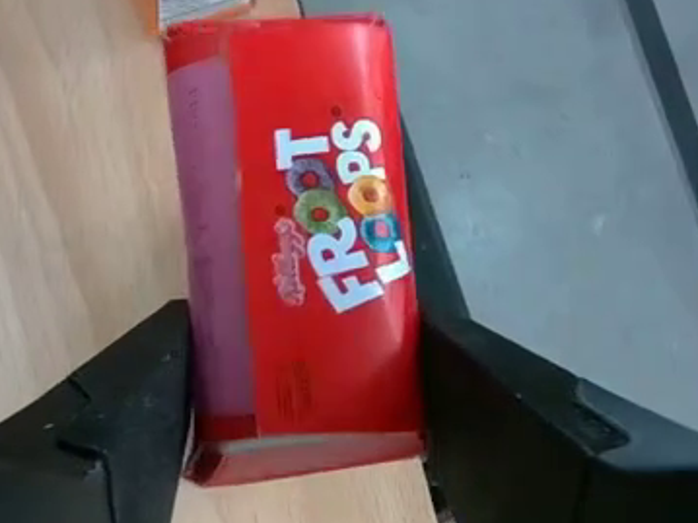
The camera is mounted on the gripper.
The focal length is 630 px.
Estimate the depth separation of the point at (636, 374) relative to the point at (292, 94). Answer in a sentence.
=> Compared with the point at (292, 94), the point at (636, 374) is farther from the lens by 1317 millimetres.
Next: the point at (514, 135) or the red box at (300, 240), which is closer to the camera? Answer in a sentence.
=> The point at (514, 135) and the red box at (300, 240) differ in depth, and the closer of them is the red box at (300, 240).
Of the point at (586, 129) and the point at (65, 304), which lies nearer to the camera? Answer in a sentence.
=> Between the point at (586, 129) and the point at (65, 304), the one more in the foreground is the point at (65, 304).
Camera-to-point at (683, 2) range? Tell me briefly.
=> The point at (683, 2) sits 1565 millimetres from the camera.
